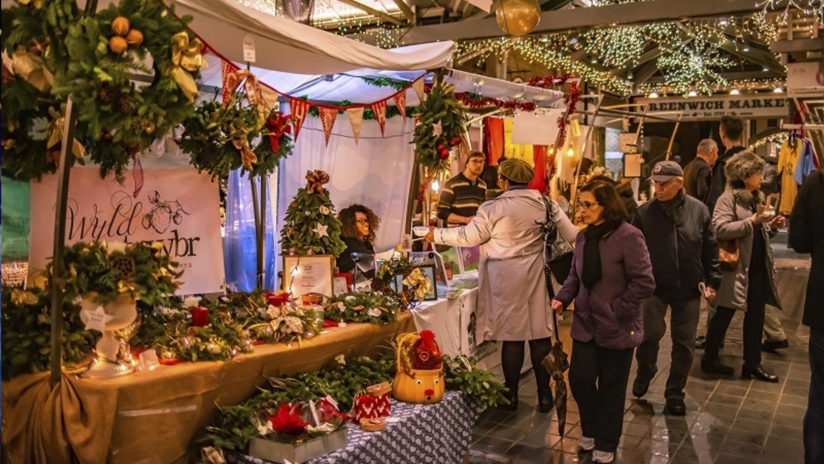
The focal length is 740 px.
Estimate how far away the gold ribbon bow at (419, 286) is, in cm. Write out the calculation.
Edge pixels: (405, 277), (424, 300)
Physical size ≈ 18.2 cm
Size in the image = √((424 − 405)² + (300 − 277)²) = 30 px
Depth = focal length × physical size / size in the image = 740 × 18.2 / 30 = 448.9 cm
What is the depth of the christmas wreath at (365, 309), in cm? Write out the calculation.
Edge pixels: (323, 305), (399, 307)
Physical size ≈ 40.0 cm
Size in the image = √((399 − 323)² + (307 − 305)²) = 76 px
Depth = focal length × physical size / size in the image = 740 × 40.0 / 76 = 389.5 cm
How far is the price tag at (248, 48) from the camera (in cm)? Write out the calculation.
Edge pixels: (249, 34), (249, 63)
Physical size ≈ 13.3 cm
Size in the image = 63 − 34 = 29 px
Depth = focal length × physical size / size in the image = 740 × 13.3 / 29 = 339.4 cm
